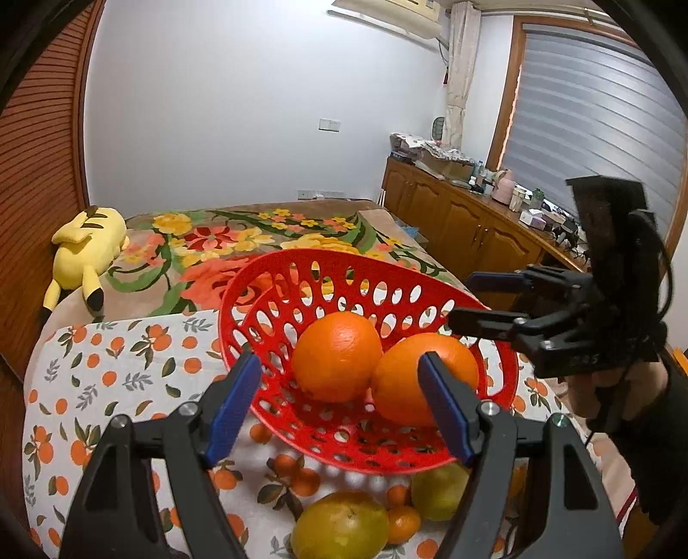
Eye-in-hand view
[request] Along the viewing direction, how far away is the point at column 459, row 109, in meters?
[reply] Looks like 1.615 m.
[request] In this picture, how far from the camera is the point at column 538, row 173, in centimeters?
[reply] Roughly 132.1 cm from the viewpoint.
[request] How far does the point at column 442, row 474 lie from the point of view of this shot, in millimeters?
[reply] That's 155 mm.
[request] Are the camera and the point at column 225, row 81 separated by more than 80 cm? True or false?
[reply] true
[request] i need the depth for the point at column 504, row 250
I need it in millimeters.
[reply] The camera is 1270 mm from the point at column 504, row 250.
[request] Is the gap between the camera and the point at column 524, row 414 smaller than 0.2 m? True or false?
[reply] false
